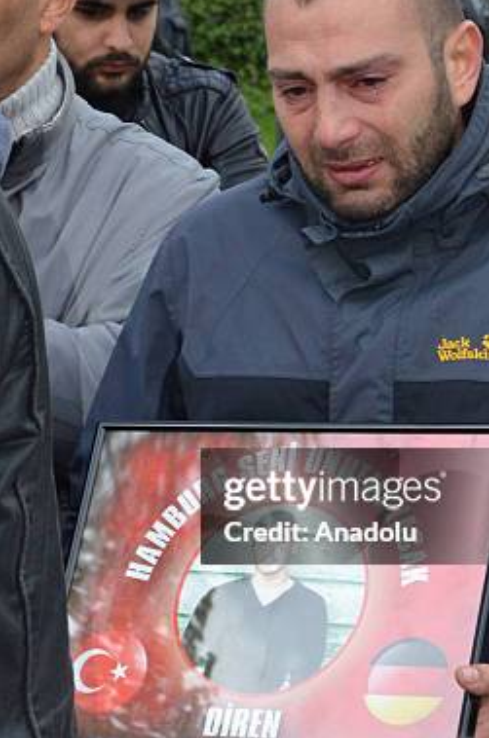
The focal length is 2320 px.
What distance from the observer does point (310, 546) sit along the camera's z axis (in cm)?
261

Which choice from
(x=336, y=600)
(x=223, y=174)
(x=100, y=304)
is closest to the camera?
(x=336, y=600)

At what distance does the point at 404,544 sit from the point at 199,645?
0.86ft

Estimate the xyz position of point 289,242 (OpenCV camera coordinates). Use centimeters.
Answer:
(6, -17, 304)

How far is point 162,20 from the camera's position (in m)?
8.35

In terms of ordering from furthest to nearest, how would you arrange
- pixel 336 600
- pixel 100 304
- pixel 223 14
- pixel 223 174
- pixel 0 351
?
pixel 223 14
pixel 223 174
pixel 100 304
pixel 336 600
pixel 0 351

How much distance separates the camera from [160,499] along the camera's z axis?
2.75 meters

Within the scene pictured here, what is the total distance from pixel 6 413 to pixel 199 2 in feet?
69.2

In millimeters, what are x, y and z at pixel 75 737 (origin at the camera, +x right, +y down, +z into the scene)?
(-168, 365, 2317)

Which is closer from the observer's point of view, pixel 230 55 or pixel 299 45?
pixel 299 45

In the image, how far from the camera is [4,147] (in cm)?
226

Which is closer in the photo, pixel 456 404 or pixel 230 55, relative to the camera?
pixel 456 404

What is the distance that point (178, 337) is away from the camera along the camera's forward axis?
3042mm

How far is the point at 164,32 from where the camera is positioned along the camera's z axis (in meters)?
8.35

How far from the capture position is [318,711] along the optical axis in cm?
254

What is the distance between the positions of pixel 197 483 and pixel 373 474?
223 mm

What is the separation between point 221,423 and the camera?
281 centimetres

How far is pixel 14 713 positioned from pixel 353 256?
949 millimetres

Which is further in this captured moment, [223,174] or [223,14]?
[223,14]

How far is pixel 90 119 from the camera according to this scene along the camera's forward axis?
12.1 ft

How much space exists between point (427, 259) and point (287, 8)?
370 mm

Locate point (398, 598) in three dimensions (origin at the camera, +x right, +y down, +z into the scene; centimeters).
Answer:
(17, 25, 257)

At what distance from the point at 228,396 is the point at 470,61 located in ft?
1.77
